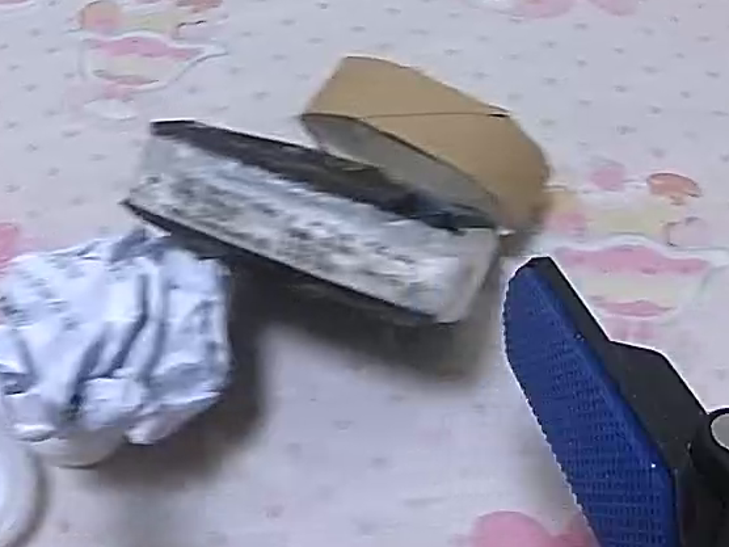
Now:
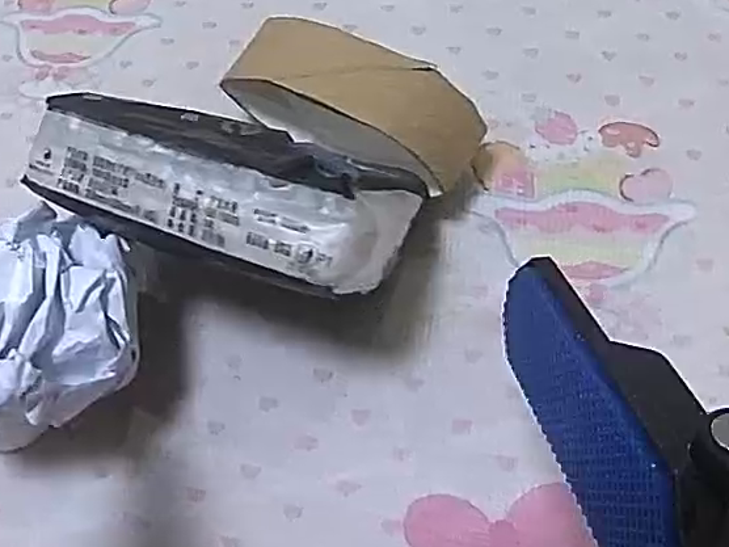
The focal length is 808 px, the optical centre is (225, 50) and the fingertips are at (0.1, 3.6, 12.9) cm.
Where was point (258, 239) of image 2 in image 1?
[370, 269]
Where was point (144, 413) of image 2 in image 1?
[219, 433]
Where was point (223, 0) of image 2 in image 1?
[290, 34]
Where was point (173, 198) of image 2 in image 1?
[286, 228]
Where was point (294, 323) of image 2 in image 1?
[368, 349]
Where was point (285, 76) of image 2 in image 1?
[367, 114]
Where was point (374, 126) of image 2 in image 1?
[454, 166]
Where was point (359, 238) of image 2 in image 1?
[461, 272]
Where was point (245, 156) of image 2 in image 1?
[356, 190]
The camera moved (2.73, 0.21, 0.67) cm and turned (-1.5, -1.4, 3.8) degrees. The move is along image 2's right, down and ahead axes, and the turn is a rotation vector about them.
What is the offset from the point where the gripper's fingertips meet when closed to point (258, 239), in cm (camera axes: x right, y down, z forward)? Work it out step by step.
In image 1: (370, 269)
Lens distortion: small
Corrected for the turn = (370, 269) rotated by (1.5, 1.4, -3.8) degrees = (403, 237)
Shift in x = 403 - 258 = 145 px
Pixels from centre = 403 - 225 = 178 px
Depth = (focal length * move right - pixels from centre * move ahead) / shift = (808 * 2.73 - 178 * 0.67) / 145 = (2205.84 - 119.26) / 145 = 2086.58 / 145 = 14.4 cm
Right of the camera = (x - centre x) * depth / focal length = (258 - 225) * 14.4 / 808 = 0.6 cm
Down from the camera = (y - centre y) * depth / focal length = (239 - 50) * 14.4 / 808 = 3.4 cm
From the fingertips = (right, down, depth) - fingertips = (0.6, 3.4, 14.4) - (0.1, 3.6, 12.9) = (0.5, -0.2, 1.5) cm
Between the fingers? maybe
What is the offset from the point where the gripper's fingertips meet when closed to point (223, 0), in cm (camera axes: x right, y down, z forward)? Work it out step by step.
In image 1: (290, 34)
Lens distortion: small
Corrected for the turn = (290, 34) rotated by (1.5, 1.4, -3.8) degrees = (308, 8)
Shift in x = 308 - 223 = 85 px
Pixels from centre = 308 - 225 = 83 px
Depth = (focal length * move right - pixels from centre * move ahead) / shift = (808 * 2.73 - 83 * 0.67) / 85 = (2205.84 - 55.61) / 85 = 2150.23 / 85 = 25.3 cm
Right of the camera = (x - centre x) * depth / focal length = (223 - 225) * 25.3 / 808 = -0.1 cm
Down from the camera = (y - centre y) * depth / focal length = (0 - 50) * 25.3 / 808 = -1.6 cm
From the fingertips = (right, down, depth) - fingertips = (-0.1, -1.6, 25.3) - (0.1, 3.6, 12.9) = (-0.2, -5.2, 12.4) cm
Between the fingers? no
